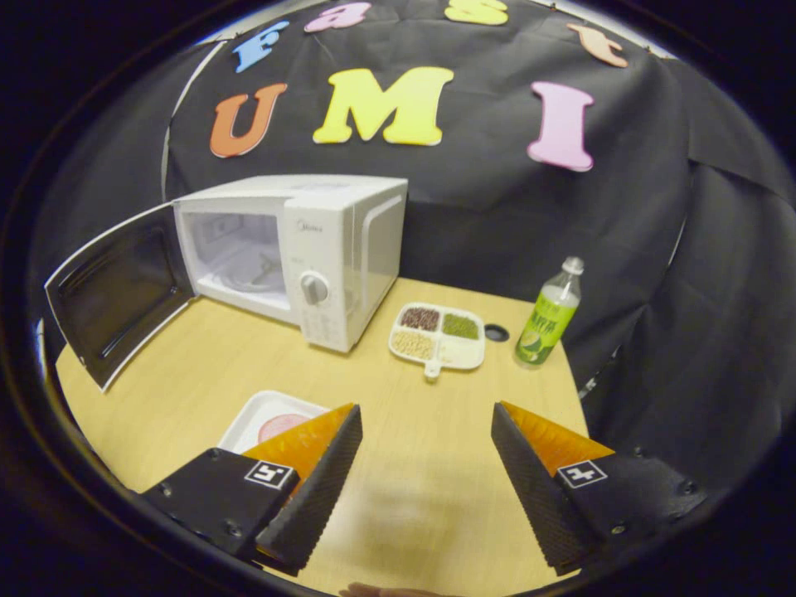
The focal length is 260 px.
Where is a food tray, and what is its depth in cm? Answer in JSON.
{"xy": [458, 353], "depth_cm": 41.2}
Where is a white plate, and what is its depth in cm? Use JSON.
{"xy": [270, 403], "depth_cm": 28.9}
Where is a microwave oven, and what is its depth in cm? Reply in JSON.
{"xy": [293, 254], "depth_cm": 28.6}
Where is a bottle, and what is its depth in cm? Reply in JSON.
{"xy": [558, 297], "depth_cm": 33.4}
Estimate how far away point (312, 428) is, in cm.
10.9
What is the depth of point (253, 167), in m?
0.57
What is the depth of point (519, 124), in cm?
44.9
